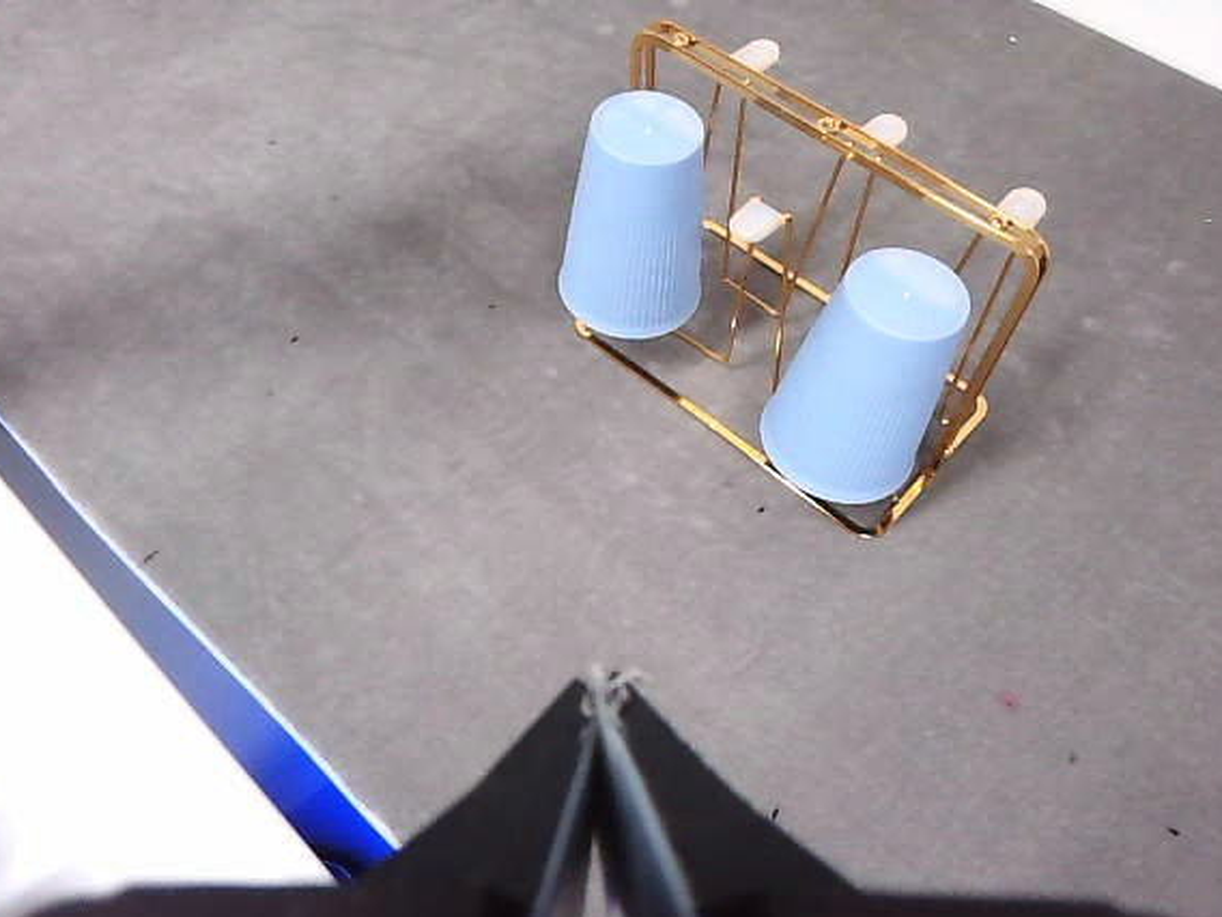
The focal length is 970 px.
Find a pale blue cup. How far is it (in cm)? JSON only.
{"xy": [631, 257], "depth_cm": 49.0}
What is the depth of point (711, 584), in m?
0.510
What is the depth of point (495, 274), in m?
0.615
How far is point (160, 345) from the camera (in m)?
0.576
